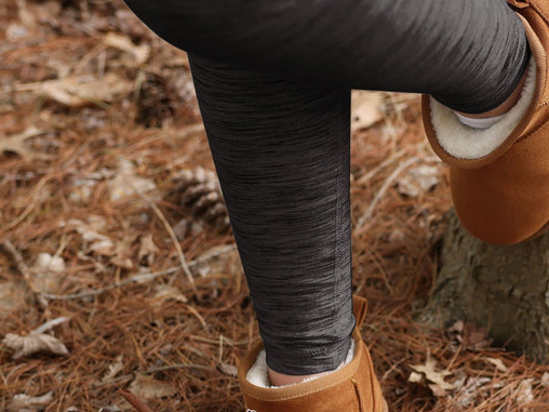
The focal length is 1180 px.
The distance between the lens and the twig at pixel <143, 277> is 1071mm.
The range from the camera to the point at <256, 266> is 771mm.
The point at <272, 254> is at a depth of 761mm.
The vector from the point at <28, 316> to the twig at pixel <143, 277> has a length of 107mm.
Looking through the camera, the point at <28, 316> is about 1028mm away.
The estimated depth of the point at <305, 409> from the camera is 812mm.
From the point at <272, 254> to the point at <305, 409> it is 119mm.
